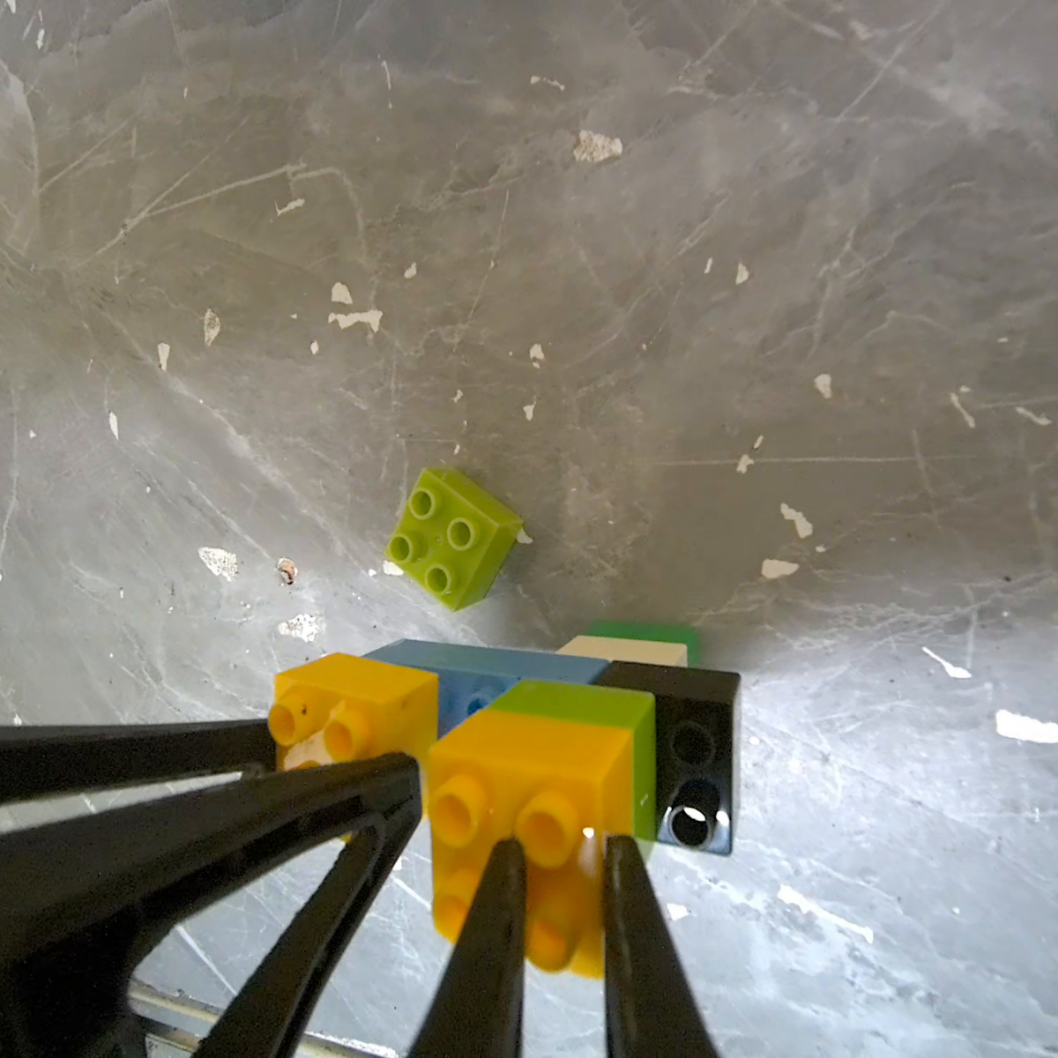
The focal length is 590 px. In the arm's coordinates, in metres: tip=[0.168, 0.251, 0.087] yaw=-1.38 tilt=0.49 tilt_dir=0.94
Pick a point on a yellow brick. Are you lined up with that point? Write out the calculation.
Yellow brick: at (350, 707)
Going straight down, the gripper lands at: (560, 868)
Offset right in the image ~ -0.053 m
Offset up in the image ~ 0.012 m
Image right, in the arm's axes = (cos(yaw), sin(yaw)) = (cos(-1.38), sin(-1.38)) = (0.190, -0.982)
Image up, in the arm's axes = (-sin(yaw), cos(yaw)) = (0.982, 0.190)
Move = offset right * image right + offset up * image up = -0.053 * (0.190, -0.982) + 0.012 * (0.982, 0.190) = (0.002, 0.054) m
Target = tip + move = (0.168, 0.251) + (0.002, 0.054) = (0.170, 0.305) m
Length of the move = sqrt(0.002**2 + 0.054**2) = 0.054 m
Lined up (within 0.02 m)? 0.054 >= 0.02, so no
